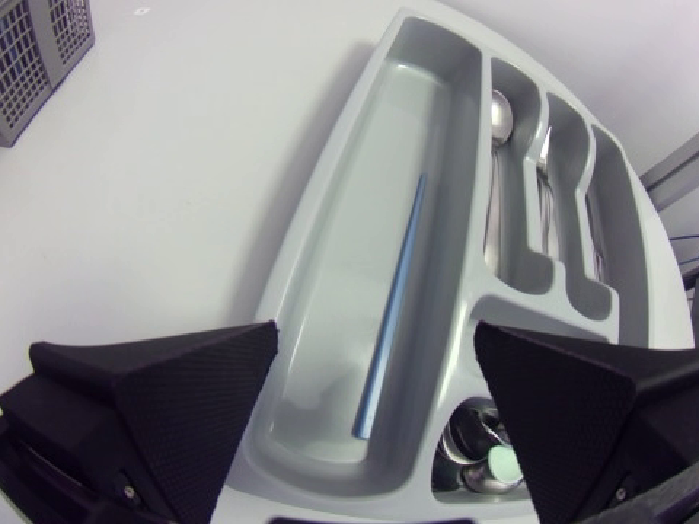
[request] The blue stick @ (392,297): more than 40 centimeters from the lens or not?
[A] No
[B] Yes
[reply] [A] No
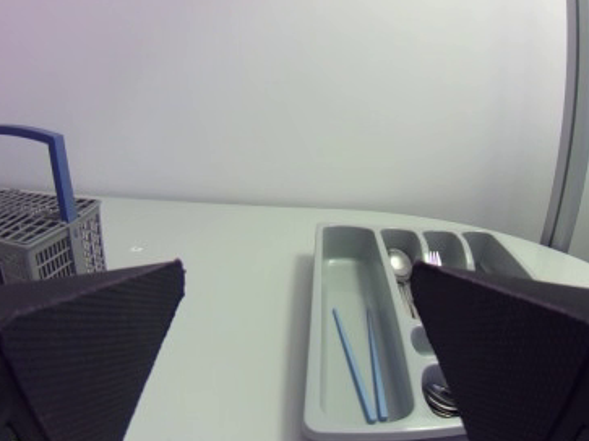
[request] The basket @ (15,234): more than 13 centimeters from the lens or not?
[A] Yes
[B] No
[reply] [A] Yes
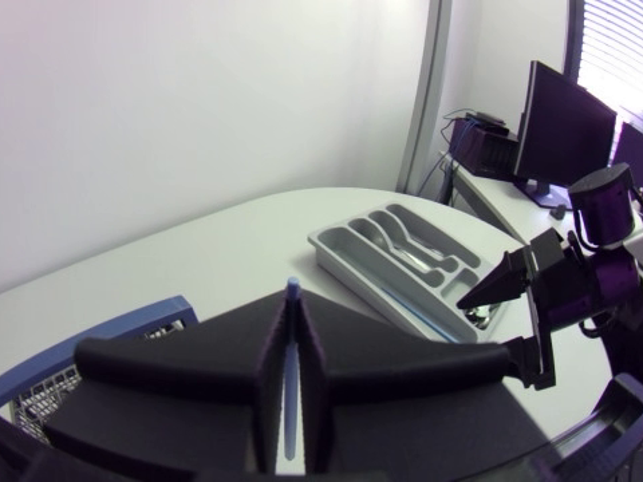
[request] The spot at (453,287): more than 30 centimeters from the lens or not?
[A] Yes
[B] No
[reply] [A] Yes
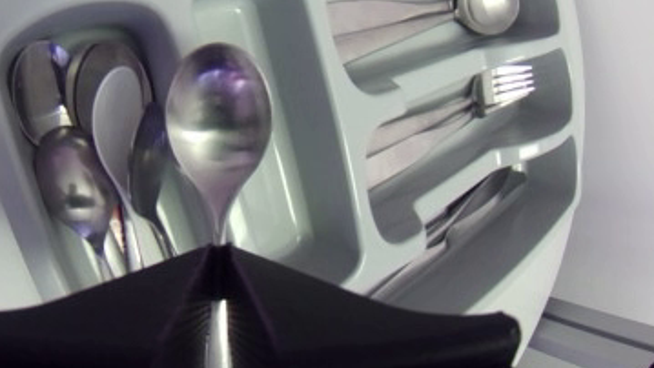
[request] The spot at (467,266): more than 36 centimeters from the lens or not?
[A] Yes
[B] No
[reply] [B] No
